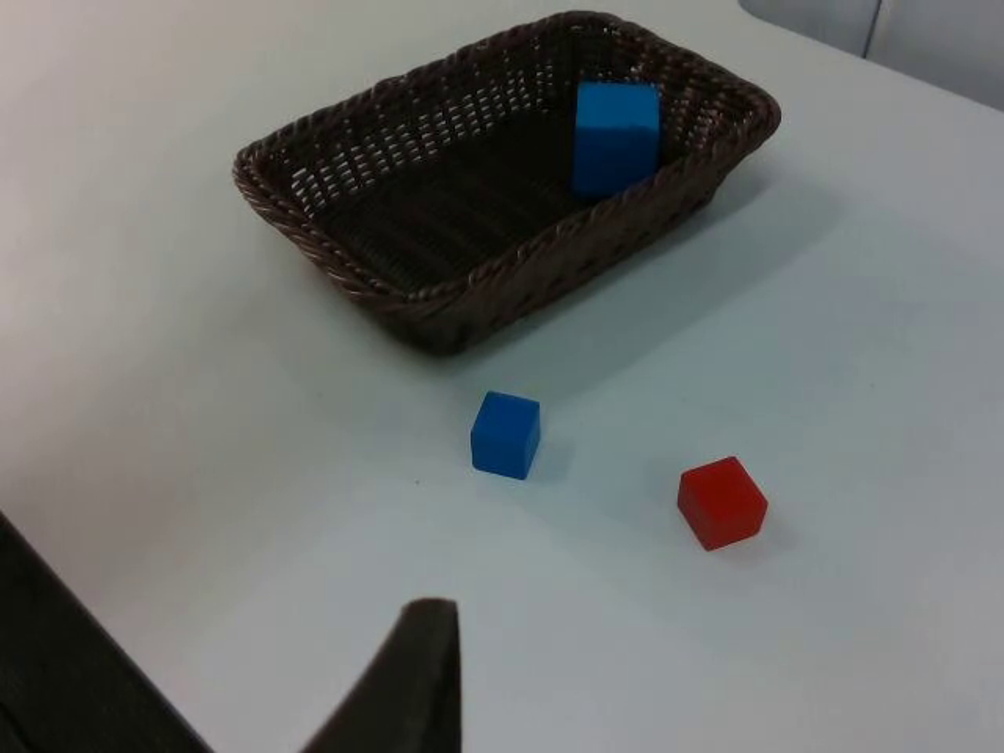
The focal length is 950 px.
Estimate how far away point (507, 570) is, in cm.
44.1
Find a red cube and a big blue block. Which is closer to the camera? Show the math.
Red cube: at (723, 505), depth ≈ 43.2 cm
Big blue block: at (615, 113), depth ≈ 57.0 cm
Comparison: 43.2 < 57.0
Answer: red cube
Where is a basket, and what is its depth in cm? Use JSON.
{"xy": [424, 189], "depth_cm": 61.4}
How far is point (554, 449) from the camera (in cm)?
48.9
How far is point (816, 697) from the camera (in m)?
0.40
